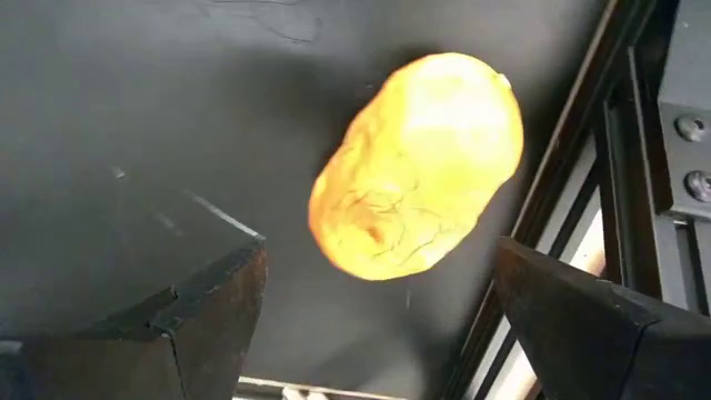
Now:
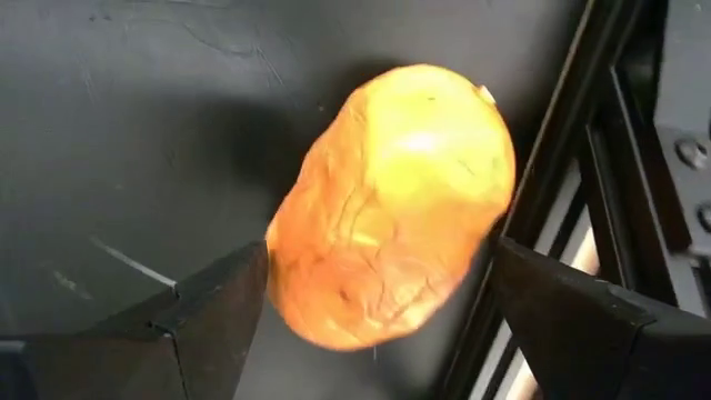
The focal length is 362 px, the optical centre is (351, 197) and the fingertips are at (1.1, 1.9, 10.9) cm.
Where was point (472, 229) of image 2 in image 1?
[482, 189]
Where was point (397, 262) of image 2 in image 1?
[416, 210]
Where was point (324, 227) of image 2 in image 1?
[362, 178]
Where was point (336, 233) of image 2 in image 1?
[370, 184]
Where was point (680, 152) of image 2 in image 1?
[678, 127]
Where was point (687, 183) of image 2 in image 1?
[679, 154]
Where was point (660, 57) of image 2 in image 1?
[669, 41]
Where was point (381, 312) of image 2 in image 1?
[401, 250]
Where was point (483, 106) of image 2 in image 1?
[500, 90]
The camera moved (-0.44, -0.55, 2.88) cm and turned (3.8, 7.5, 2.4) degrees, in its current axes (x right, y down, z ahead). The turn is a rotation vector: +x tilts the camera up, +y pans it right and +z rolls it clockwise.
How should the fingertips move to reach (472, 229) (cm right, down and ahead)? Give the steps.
Match in image 1: (482, 189)
Lens distortion: small
With the camera's turn undone = (482, 189) rotated by (-3.8, -7.5, -2.4) degrees = (431, 209)
Shift in x = 431 - 472 = -41 px
Pixels from centre = 431 - 351 = 80 px
Depth = (focal length · move right - pixels from centre · move ahead) / shift = (362 · (-0.44) - 80 · 2.88) / (-41) = (-159.28 - 230.4) / (-41) = -389.68 / (-41) = 9.5 cm
Right of the camera = (x - centre x) · depth / focal length = (472 - 351) · 9.5 / 362 = 3.2 cm
Down from the camera = (y - centre y) · depth / focal length = (229 - 197) · 9.5 / 362 = 0.8 cm
Offset = (right, down, depth) - fingertips = (3.2, 0.8, 9.5) - (1.1, 1.9, 10.9) = (2.1, -1.1, -1.4) cm
Between the fingers? maybe
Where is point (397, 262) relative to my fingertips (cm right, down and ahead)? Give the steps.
Match in image 1: (416, 210)
Lens distortion: small
With the camera's turn undone = (416, 210) rotated by (-3.8, -7.5, -2.4) degrees = (369, 232)
Shift in y = 232 - 262 = -30 px
Pixels from centre = 232 - 197 = 35 px
Depth = (focal length · move down - pixels from centre · move ahead) / shift = (362 · (-0.55) - 35 · 2.88) / (-30) = (-199.1 - 100.8) / (-30) = -299.9 / (-30) = 10.0 cm
Right of the camera = (x - centre x) · depth / focal length = (397 - 351) · 10.0 / 362 = 1.3 cm
Down from the camera = (y - centre y) · depth / focal length = (262 - 197) · 10.0 / 362 = 1.8 cm
Offset = (right, down, depth) - fingertips = (1.3, 1.8, 10.0) - (1.1, 1.9, 10.9) = (0.2, -0.1, -0.9) cm
Between the fingers? yes
